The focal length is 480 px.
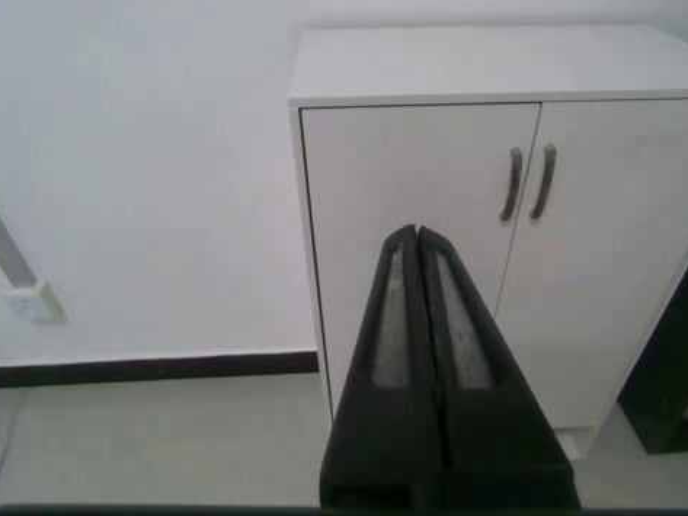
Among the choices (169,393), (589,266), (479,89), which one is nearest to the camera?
(479,89)

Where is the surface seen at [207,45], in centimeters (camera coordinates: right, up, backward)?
(-17.6, 27.5, -63.7)

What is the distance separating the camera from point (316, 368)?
1.030 m

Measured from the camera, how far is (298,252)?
2.761 ft

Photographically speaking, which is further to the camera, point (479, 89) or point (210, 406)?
point (210, 406)

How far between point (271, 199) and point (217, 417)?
0.476 m

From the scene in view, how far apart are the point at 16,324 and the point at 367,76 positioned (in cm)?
85.3

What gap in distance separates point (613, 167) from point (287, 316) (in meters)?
0.644

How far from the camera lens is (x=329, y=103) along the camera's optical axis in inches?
16.48

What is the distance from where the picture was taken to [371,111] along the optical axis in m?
0.425

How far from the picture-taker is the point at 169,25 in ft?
2.041

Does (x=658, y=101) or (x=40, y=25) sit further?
(x=40, y=25)

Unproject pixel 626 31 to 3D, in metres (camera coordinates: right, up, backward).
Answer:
(0.366, 0.294, -0.597)

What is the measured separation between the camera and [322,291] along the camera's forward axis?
0.554 meters

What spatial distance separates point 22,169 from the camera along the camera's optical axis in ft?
2.427

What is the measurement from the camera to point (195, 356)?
100.4 cm

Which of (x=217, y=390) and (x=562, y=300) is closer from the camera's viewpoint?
(x=562, y=300)

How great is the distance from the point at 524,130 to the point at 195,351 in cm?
78.9

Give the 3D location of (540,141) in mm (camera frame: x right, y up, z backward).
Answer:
(190, 112, -451)

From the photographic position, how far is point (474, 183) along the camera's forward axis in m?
0.477

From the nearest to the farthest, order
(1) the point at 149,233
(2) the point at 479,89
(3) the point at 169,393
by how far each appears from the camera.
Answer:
1. (2) the point at 479,89
2. (1) the point at 149,233
3. (3) the point at 169,393

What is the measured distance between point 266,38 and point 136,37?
16.4 cm

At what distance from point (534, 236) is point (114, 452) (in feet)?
2.832
